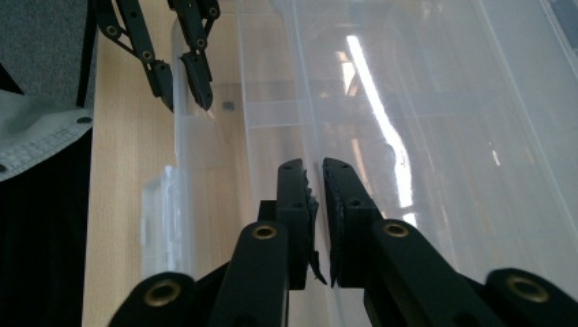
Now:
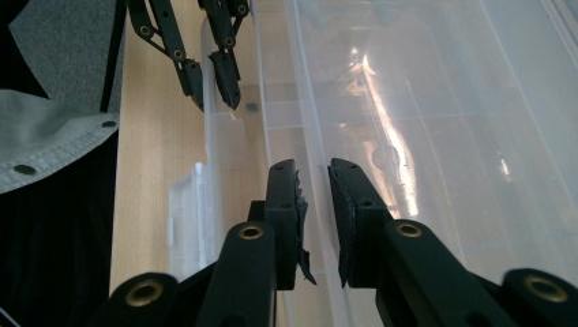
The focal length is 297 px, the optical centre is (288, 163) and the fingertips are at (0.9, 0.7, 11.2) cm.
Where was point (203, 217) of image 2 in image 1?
[171, 219]
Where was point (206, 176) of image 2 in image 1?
[175, 178]
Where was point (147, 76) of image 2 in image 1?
[122, 73]
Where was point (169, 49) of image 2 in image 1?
[138, 50]
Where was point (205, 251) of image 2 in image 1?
[173, 252]
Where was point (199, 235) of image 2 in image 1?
[167, 236]
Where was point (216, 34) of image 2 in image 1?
[187, 36]
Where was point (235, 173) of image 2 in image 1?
[210, 172]
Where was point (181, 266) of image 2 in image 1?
[154, 266]
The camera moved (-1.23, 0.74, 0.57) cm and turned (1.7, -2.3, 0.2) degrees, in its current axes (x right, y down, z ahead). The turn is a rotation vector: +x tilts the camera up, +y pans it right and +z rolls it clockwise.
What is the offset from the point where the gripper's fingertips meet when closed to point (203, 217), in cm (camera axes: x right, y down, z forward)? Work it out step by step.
Match in image 1: (171, 219)
Lens distortion: small
Corrected for the turn = (171, 219) rotated by (-1.7, 2.3, -0.2) degrees = (184, 228)
Disparity in x = 184 − 203 = -19 px
Pixels from centre = 184 − 288 = -104 px
Depth = (focal length × move right − pixels from centre × move ahead) ÷ disparity = (297 × (-1.23) − (-104) × 0.57) ÷ (-19) = (-365.31 − (-59.28)) ÷ (-19) = -306.03 ÷ (-19) = 16.1 cm
Right of the camera = (x − centre x) × depth ÷ focal length = (203 − 288) × 16.1 ÷ 297 = -4.6 cm
Down from the camera = (y − centre y) × depth ÷ focal length = (217 − 163) × 16.1 ÷ 297 = 2.9 cm
From the fingertips = (right, down, depth) − fingertips = (-4.6, 2.9, 16.1) − (0.9, 0.7, 11.2) = (-5.5, 2.2, 4.9) cm
Would the fingertips close on that exact spot? no
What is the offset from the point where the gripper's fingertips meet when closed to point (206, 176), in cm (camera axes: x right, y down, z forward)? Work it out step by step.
Match in image 1: (175, 178)
Lens distortion: small
Corrected for the turn = (175, 178) rotated by (-1.7, 2.3, -0.2) degrees = (188, 187)
Disparity in x = 188 − 206 = -18 px
Pixels from centre = 188 − 288 = -100 px
Depth = (focal length × move right − pixels from centre × move ahead) ÷ disparity = (297 × (-1.23) − (-100) × 0.57) ÷ (-18) = (-365.31 − (-57)) ÷ (-18) = -308.31 ÷ (-18) = 17.1 cm
Right of the camera = (x − centre x) × depth ÷ focal length = (206 − 288) × 17.1 ÷ 297 = -4.7 cm
Down from the camera = (y − centre y) × depth ÷ focal length = (176 − 163) × 17.1 ÷ 297 = 0.7 cm
From the fingertips = (right, down, depth) − fingertips = (-4.7, 0.7, 17.1) − (0.9, 0.7, 11.2) = (-5.6, 0.0, 5.9) cm
Would the fingertips close on that exact spot? no
